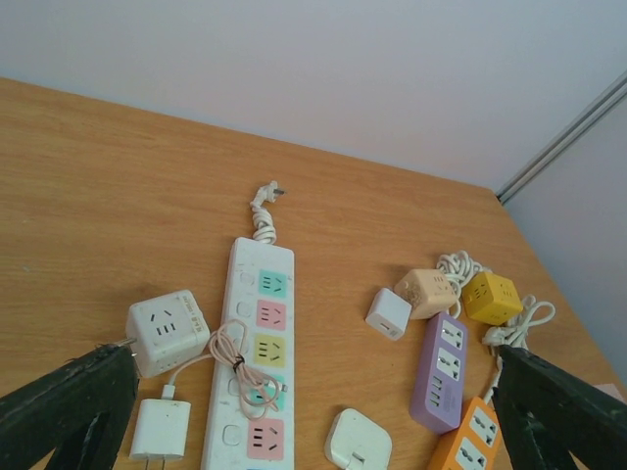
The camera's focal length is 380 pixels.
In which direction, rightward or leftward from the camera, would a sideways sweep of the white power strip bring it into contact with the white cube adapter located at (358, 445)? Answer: rightward
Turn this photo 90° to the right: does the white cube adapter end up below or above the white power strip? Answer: below
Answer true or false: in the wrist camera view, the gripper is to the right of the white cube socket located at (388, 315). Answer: false
